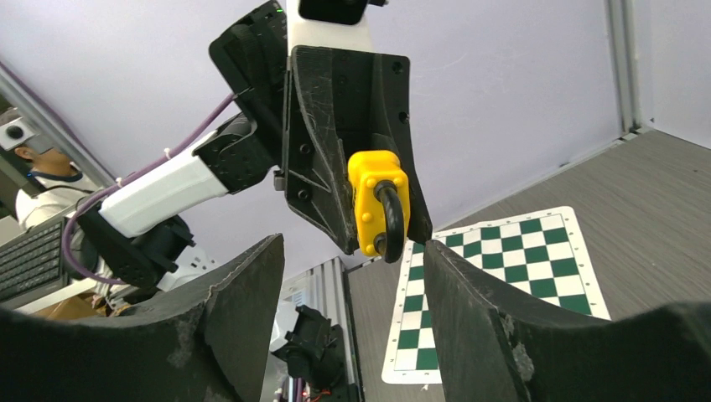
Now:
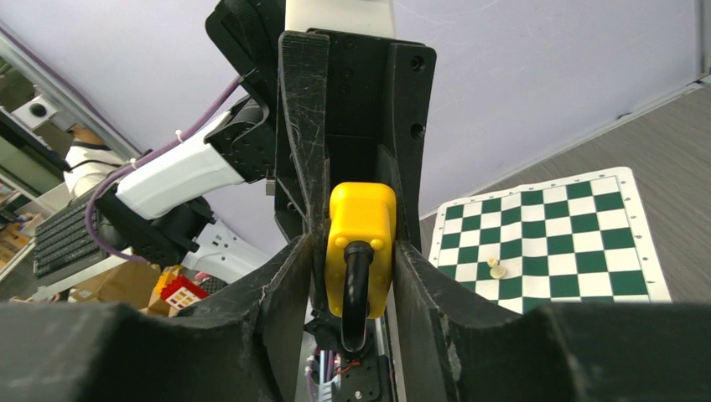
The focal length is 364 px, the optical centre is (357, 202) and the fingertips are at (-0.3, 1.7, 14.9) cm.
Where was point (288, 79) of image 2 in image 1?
[302, 80]
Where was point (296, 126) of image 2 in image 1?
[312, 115]
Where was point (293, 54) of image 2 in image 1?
[304, 61]
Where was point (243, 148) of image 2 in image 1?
[230, 158]
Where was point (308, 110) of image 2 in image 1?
[320, 103]
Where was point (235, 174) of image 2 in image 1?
[219, 185]
